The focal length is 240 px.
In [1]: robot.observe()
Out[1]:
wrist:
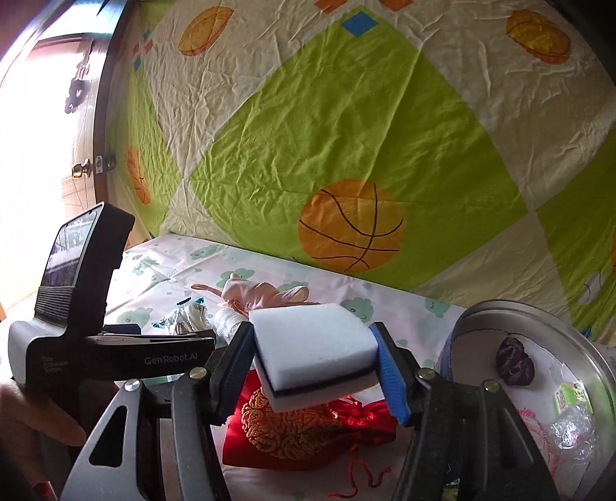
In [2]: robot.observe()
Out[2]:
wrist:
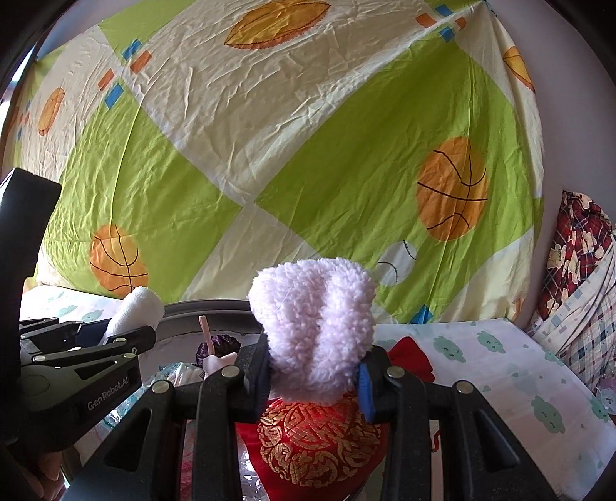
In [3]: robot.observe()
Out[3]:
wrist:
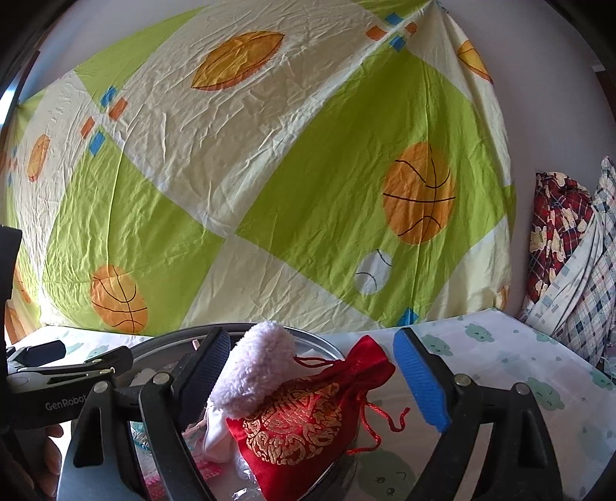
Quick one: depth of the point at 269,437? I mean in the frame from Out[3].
100 mm
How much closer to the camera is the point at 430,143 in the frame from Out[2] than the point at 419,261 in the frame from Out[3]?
81 mm
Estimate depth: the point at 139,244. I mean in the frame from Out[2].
297 mm
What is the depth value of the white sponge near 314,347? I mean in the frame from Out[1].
102 mm
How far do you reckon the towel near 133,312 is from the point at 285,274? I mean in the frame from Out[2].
136 mm
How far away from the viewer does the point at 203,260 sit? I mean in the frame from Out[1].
399 mm
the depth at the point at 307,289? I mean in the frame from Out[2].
105 mm
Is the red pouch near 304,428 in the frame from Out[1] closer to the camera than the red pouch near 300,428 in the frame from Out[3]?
No
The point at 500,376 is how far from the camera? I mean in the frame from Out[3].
199 mm
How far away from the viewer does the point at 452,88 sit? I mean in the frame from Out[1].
180 mm
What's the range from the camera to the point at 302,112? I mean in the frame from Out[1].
261 mm
